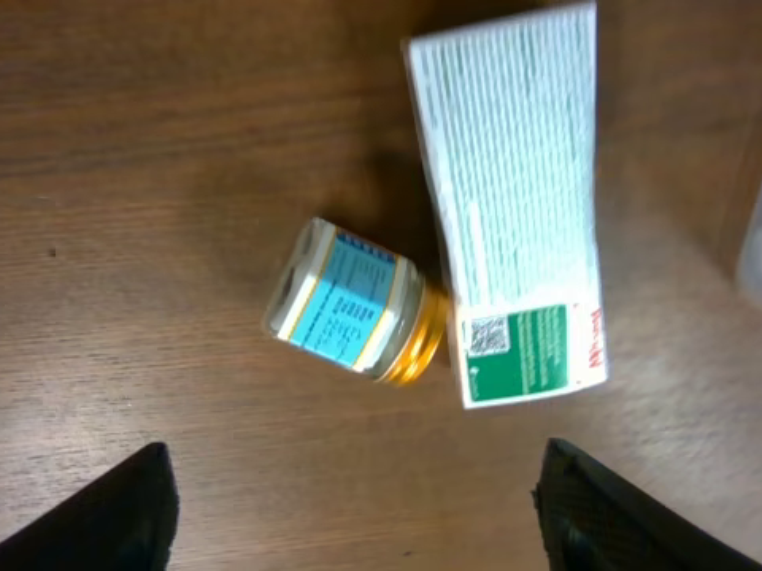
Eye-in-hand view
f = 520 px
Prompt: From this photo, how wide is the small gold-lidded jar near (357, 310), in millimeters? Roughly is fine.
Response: approximately 38 mm

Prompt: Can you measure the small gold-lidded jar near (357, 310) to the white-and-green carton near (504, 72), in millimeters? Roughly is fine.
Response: approximately 78 mm

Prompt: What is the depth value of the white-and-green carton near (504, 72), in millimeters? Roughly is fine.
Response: approximately 142 mm

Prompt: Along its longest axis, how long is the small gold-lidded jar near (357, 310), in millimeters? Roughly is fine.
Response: approximately 56 mm

